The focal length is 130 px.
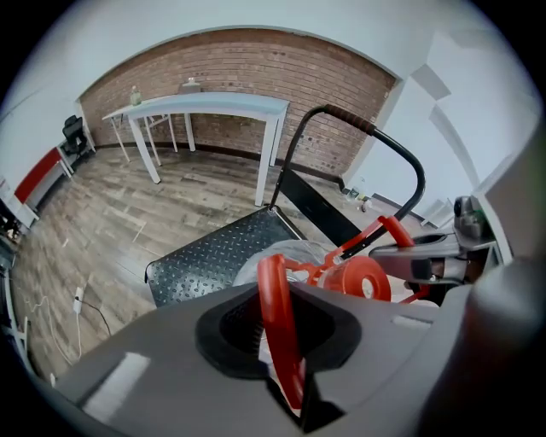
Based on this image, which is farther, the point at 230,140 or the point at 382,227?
the point at 230,140

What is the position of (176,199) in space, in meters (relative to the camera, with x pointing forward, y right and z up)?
(0.966, -0.841, 0.160)

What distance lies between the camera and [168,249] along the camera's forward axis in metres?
0.715

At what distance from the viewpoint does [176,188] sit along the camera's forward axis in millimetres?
1040

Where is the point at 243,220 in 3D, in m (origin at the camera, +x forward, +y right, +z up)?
(0.769, -0.175, -0.019)

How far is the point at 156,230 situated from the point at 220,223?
0.506 metres

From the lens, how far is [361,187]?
4.184 ft

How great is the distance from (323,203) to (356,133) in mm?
1229

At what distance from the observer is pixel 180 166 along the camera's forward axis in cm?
124.1

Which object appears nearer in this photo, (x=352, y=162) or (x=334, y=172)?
(x=352, y=162)

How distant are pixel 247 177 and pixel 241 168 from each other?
18.5 centimetres

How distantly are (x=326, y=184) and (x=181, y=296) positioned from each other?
1.699 meters

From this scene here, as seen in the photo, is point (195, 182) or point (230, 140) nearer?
point (195, 182)

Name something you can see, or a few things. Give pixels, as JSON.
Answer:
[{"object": "white table", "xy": [205, 104]}, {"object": "cap", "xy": [363, 278]}]

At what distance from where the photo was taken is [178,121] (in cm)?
117.6

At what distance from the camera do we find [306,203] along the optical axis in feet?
1.843

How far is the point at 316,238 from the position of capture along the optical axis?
99.8 cm

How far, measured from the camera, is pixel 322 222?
1.745 ft
